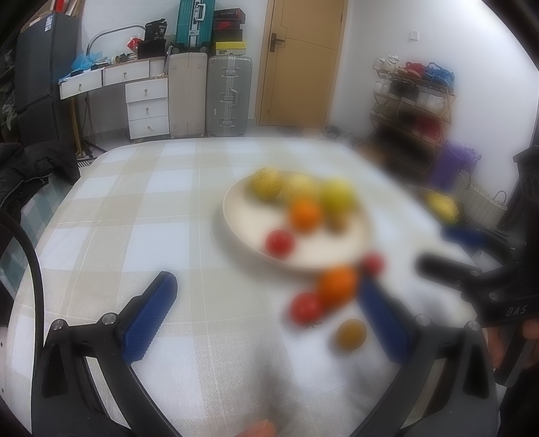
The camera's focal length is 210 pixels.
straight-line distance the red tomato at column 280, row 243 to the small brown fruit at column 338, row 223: 4.5 inches.
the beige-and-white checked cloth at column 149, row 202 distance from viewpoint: 13.6 inches.
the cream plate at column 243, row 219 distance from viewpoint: 13.2 inches.
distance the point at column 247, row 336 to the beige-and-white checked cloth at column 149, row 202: 11.3 inches.
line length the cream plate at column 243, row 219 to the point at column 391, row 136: 93.0 inches.
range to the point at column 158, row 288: 3.4 inches.
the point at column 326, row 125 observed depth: 130.7 inches.
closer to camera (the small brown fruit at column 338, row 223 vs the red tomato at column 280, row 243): The red tomato.
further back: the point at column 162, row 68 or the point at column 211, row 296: The point at column 162, row 68.
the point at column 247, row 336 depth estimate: 7.8 inches.
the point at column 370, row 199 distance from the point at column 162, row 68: 83.1 inches.
